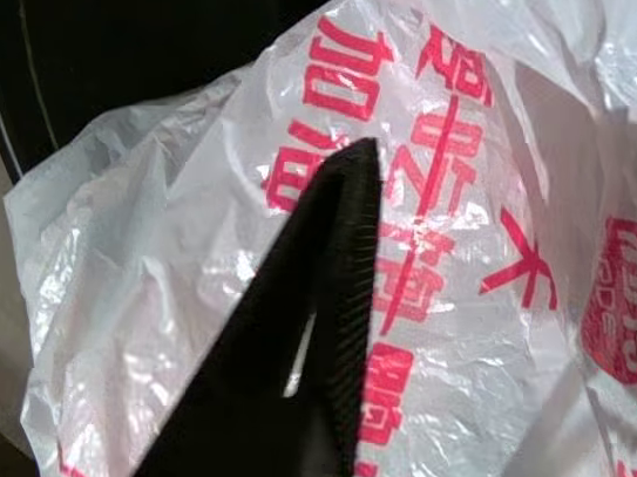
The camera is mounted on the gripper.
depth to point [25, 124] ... 293 mm.
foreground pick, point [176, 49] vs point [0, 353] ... Point [176, 49].
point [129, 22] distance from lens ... 302 mm.
